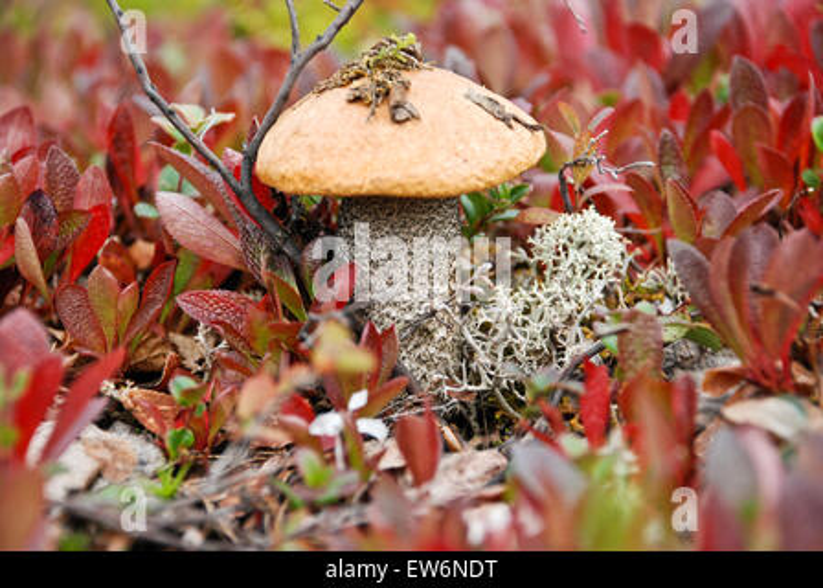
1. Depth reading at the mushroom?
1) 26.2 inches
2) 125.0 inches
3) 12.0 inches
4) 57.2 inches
3
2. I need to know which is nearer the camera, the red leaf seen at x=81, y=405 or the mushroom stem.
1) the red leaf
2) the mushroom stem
1
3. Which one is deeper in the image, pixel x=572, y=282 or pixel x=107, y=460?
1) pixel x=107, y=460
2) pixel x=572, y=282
2
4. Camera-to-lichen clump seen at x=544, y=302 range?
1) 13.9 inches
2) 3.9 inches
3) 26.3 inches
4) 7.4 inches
1
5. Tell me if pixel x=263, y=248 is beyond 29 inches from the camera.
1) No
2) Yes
1
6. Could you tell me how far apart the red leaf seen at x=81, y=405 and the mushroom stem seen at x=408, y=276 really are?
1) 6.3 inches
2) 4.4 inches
2
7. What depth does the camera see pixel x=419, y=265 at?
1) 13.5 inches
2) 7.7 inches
1
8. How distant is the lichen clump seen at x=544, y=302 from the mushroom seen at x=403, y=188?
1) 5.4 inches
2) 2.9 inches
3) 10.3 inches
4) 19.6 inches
2
